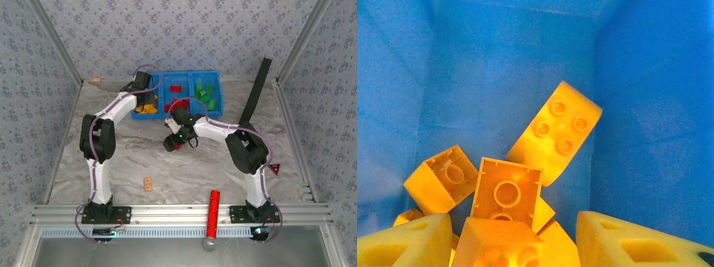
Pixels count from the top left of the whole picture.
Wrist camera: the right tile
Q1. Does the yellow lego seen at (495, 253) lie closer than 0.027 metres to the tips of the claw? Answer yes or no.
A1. yes

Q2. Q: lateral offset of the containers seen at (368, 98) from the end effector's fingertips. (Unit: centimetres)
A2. left 6.3 centimetres

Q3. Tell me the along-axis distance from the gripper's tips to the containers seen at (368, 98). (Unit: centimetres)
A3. approx. 4.1 centimetres

